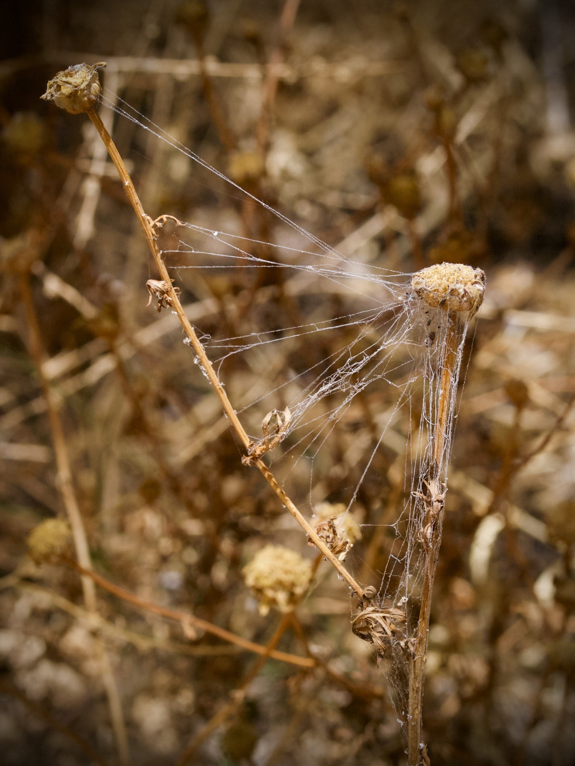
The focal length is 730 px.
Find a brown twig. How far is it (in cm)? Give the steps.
Position in the image: (201, 352)
Edges: (87, 110), (359, 593)
Apparent size = sqrt((359 - 87)**2 + (593 - 110)**2) = 554 px
Physical size ~ 7.8 cm
Distance from the camera = focal length * physical size / apparent size = 730 * 7.8 / 554 = 10.3 cm
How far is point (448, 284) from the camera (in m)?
0.099
